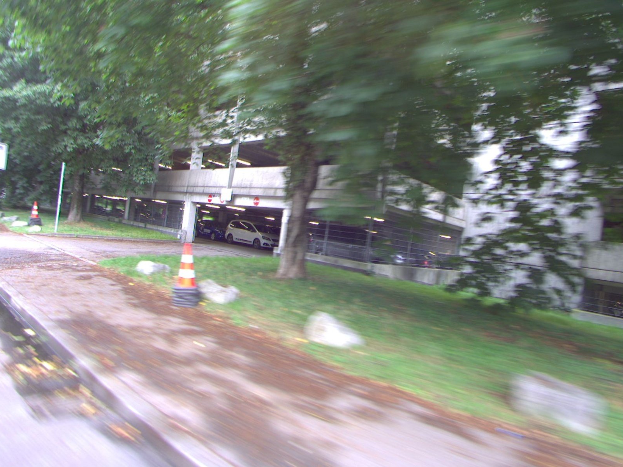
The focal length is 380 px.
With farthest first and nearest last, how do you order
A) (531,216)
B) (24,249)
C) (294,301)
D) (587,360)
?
(24,249) → (531,216) → (294,301) → (587,360)

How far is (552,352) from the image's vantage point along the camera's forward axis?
5792 mm

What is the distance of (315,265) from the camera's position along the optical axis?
42.4 feet

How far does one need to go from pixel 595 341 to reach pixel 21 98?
21408 mm

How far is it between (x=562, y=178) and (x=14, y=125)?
62.7 feet

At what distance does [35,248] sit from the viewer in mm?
11941

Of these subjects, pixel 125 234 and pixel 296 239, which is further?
pixel 125 234

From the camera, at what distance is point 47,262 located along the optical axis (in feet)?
31.8

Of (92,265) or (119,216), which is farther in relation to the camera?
(119,216)

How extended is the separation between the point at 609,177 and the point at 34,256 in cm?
1386

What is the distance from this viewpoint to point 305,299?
788 cm

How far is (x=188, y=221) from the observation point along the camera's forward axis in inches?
812

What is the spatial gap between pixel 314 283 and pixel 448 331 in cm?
331

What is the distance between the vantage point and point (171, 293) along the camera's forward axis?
735 cm

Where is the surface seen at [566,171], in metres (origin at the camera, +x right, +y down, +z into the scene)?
(4.69, -1.09, 7.12)

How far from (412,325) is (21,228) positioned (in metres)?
17.5

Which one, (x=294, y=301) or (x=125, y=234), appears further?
(x=125, y=234)

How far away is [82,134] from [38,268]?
1417 cm

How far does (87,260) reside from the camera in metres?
10.6

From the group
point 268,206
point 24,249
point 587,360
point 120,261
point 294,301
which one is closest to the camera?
point 587,360

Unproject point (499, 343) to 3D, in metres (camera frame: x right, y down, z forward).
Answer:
(3.02, 1.70, 6.15)

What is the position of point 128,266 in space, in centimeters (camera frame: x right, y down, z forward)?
(-465, 82, 975)

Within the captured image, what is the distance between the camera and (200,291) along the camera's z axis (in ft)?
23.4
